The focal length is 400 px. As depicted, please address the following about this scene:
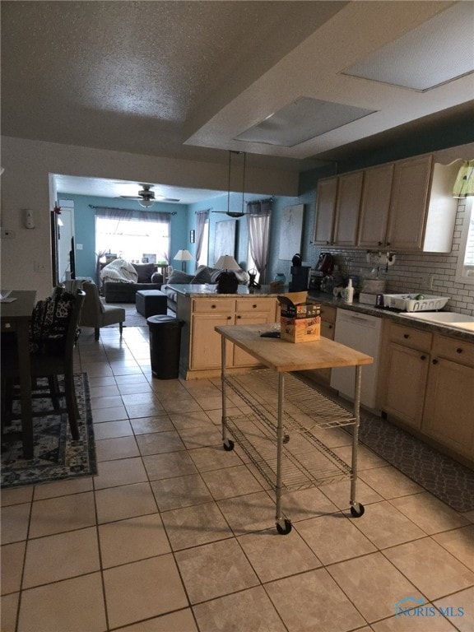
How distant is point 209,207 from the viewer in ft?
30.7

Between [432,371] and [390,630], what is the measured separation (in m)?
1.71

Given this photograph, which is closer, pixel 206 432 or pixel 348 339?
pixel 206 432

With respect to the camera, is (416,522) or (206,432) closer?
(416,522)

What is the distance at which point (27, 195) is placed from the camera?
4398 millimetres

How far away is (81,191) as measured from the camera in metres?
8.99

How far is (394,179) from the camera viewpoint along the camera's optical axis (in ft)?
11.3

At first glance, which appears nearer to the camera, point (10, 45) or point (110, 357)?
point (10, 45)

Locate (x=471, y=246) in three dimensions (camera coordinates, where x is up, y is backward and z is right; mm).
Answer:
(550, -3158, 1860)

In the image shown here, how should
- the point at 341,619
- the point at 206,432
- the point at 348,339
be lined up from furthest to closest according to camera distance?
the point at 348,339
the point at 206,432
the point at 341,619

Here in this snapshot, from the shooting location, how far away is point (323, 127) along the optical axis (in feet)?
10.3

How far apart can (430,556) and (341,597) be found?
52 centimetres

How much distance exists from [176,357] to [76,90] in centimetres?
243

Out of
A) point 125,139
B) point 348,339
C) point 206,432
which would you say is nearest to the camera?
point 206,432

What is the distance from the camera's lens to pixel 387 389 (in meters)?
3.21

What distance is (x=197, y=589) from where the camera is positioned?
1.62 m

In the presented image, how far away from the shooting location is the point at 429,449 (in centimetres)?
284

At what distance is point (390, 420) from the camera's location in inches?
127

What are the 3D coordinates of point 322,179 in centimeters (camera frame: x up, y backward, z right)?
(152, -444, 95)

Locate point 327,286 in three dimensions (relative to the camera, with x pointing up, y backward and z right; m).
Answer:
(0.33, -4.50, 1.02)

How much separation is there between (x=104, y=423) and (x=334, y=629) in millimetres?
2103

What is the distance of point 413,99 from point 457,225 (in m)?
1.18

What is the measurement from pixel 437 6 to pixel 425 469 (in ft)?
8.05
